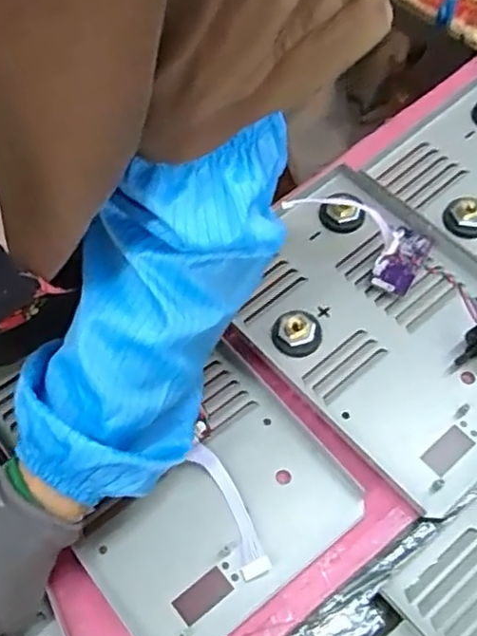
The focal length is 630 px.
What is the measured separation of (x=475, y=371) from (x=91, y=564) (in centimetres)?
31.5

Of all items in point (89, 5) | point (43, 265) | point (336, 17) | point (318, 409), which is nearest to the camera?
point (89, 5)

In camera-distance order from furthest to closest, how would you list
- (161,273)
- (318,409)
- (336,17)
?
(318,409) > (161,273) > (336,17)

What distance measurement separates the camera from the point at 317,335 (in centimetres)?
48.8

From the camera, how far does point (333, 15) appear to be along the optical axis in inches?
9.73

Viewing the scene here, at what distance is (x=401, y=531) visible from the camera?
1.392 ft

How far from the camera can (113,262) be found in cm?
34.1

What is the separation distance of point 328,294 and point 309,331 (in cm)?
4.7

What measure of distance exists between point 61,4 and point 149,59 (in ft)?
0.106

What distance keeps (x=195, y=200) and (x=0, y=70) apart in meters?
0.108

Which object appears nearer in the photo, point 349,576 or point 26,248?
point 26,248

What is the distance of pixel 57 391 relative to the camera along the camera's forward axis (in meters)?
0.350

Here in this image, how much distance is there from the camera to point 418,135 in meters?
0.602

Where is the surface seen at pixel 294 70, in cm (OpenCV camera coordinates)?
(2.2, -9.6, 26.1)

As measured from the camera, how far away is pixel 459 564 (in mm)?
404

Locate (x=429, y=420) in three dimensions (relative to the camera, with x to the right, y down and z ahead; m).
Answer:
(0.142, 0.077, 0.464)

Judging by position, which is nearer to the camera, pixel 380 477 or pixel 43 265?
pixel 43 265

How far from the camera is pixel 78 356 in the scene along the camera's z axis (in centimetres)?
33.8

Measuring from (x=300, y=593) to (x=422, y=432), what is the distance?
148 mm

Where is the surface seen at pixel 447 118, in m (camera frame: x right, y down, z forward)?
(0.194, -0.184, 0.614)

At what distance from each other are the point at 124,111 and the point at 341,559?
1.043 ft

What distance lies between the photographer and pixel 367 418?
0.458 meters

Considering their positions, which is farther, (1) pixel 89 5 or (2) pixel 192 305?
(2) pixel 192 305
